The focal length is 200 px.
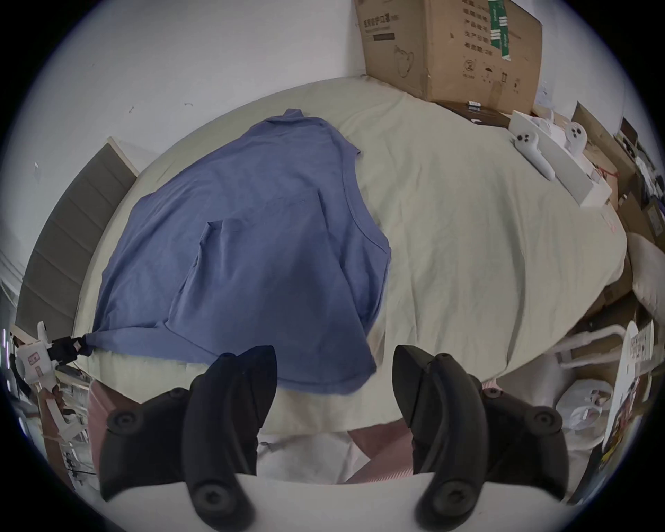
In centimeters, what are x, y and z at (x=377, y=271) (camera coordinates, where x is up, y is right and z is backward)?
(-0.5, 4.0, -17.4)

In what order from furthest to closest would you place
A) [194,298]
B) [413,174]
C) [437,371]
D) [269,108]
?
[269,108], [413,174], [194,298], [437,371]

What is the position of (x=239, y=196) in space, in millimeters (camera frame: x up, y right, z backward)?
(107, -142, -267)

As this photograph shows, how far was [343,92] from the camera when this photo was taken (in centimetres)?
48.1

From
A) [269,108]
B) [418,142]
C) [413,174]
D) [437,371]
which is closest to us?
[437,371]

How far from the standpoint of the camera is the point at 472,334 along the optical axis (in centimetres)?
13.3

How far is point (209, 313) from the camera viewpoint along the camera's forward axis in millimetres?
181

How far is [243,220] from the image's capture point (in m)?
0.233

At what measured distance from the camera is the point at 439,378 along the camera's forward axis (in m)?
0.062

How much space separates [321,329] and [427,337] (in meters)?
0.087

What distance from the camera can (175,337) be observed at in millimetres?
175

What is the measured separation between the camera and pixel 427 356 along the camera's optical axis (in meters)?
0.087

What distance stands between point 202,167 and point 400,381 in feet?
1.807

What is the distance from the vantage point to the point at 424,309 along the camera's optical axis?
0.151m

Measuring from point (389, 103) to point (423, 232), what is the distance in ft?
1.415

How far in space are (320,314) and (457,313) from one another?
11.8cm

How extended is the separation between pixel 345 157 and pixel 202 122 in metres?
1.054

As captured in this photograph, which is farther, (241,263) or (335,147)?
(335,147)

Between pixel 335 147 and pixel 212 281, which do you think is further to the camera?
pixel 335 147

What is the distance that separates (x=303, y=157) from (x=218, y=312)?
0.851 feet

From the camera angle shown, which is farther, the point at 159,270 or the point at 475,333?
the point at 159,270

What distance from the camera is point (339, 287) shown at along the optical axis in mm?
170

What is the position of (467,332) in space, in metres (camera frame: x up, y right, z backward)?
(-0.056, 0.114, -0.135)
